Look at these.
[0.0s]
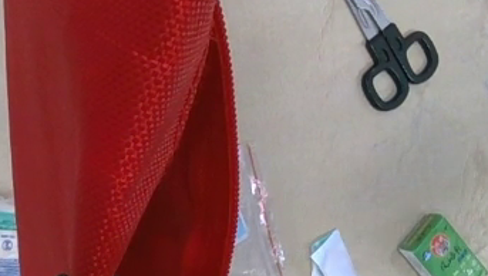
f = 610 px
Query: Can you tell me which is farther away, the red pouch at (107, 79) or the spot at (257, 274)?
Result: I think the spot at (257, 274).
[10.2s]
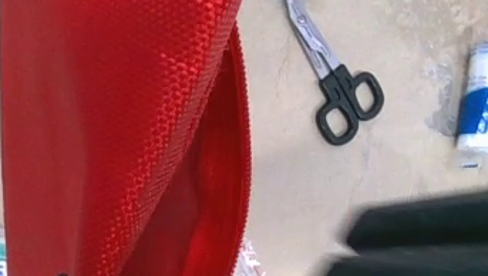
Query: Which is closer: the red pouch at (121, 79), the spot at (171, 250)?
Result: The nearer one is the red pouch at (121, 79).
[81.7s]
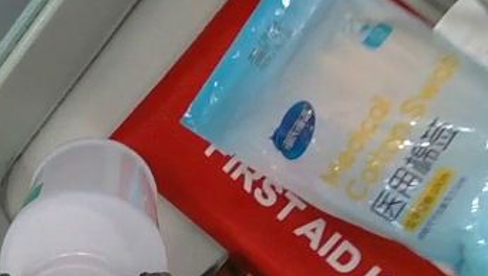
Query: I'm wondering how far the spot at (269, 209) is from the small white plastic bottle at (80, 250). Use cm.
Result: ~14.8 cm
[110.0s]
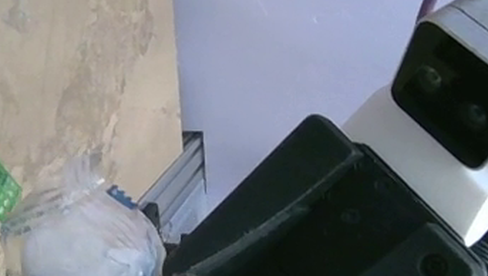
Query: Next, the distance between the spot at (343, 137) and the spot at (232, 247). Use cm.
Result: My estimate is 5.3 cm.
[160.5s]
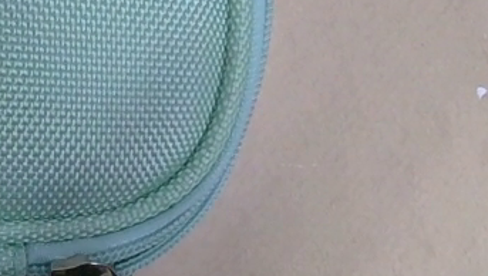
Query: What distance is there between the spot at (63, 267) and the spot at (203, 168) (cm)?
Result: They're about 3.7 cm apart.
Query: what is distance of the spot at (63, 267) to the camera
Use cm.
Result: I'd say 11.7 cm.
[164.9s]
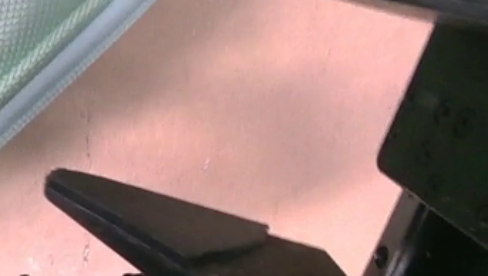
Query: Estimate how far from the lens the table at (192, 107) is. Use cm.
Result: 27.5 cm from the camera.
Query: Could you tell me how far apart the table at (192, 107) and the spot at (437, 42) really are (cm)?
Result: The distance is about 14.1 cm.
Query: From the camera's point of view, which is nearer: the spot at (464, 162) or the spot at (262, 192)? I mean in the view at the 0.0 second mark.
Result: Going with the spot at (262, 192).
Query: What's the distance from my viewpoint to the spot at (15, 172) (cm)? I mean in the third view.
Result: That's 29.1 cm.
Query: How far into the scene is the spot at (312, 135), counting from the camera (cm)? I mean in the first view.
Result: Depth: 41.1 cm.
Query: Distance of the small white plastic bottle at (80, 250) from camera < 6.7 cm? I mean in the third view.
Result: no
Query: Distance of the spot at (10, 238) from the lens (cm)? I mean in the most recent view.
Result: Approximately 22.7 cm.
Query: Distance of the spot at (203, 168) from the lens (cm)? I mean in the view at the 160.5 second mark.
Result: Maybe 13.4 cm.
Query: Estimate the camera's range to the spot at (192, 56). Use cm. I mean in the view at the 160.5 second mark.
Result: 12.9 cm, roughly.
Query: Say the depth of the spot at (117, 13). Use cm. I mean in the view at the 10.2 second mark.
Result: 9.8 cm or so.
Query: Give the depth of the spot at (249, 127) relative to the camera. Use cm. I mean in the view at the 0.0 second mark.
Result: 38.9 cm or so.
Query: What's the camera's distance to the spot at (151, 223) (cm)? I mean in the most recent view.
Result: Its depth is about 13.2 cm.
